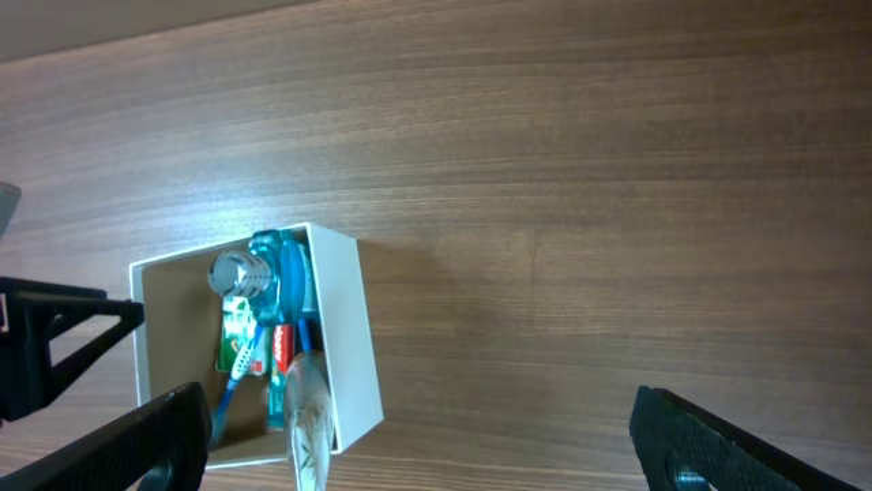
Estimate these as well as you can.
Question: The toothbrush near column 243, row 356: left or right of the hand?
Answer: left

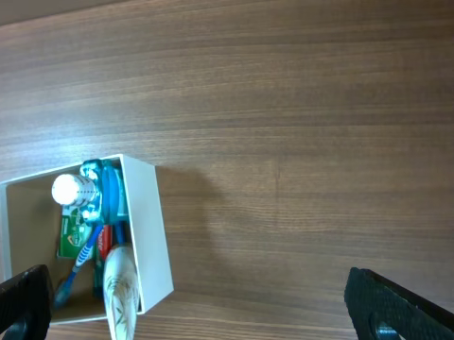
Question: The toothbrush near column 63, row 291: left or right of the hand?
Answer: left

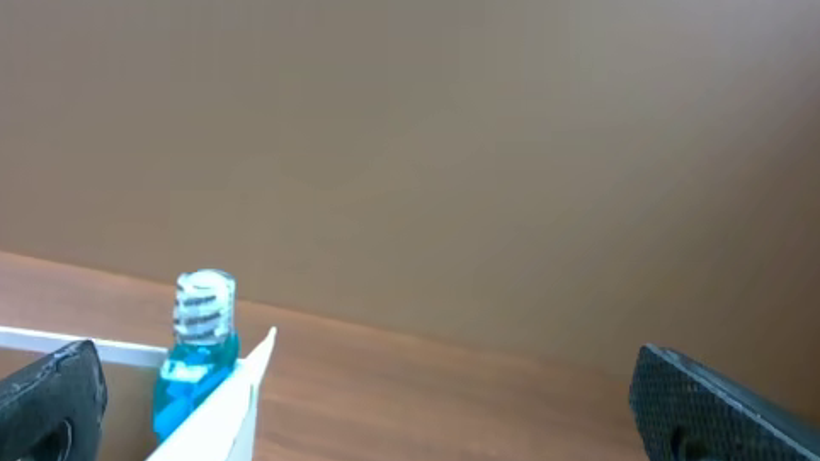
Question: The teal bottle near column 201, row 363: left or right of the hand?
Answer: left

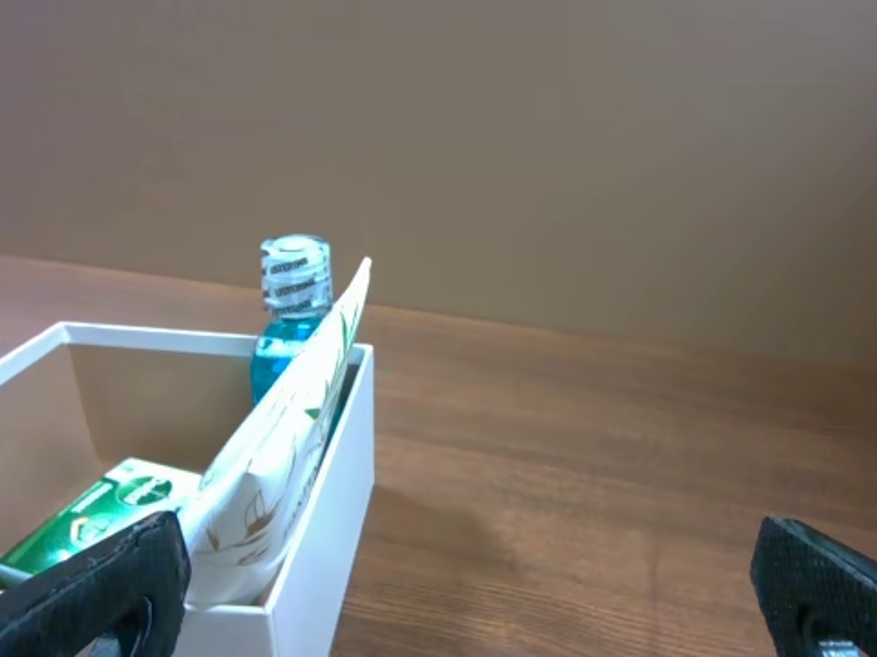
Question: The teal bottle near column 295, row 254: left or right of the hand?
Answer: left

